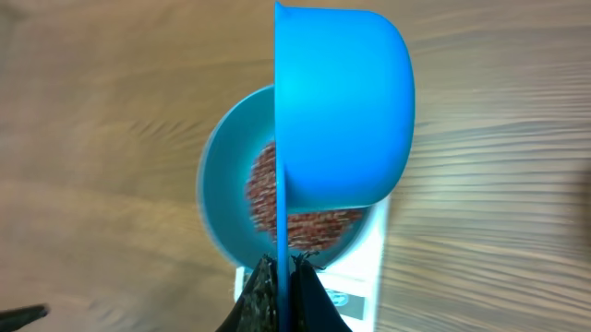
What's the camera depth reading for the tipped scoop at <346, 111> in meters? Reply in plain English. Depth: 0.09 metres.
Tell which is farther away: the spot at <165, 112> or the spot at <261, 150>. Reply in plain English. Probably the spot at <165, 112>.
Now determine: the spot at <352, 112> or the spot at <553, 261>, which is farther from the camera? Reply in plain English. Looks like the spot at <553, 261>.
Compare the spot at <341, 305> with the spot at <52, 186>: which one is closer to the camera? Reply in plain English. The spot at <341, 305> is closer to the camera.
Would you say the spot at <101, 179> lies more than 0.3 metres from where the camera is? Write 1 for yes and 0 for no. 1
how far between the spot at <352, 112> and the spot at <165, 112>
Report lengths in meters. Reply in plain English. About 0.43 metres.
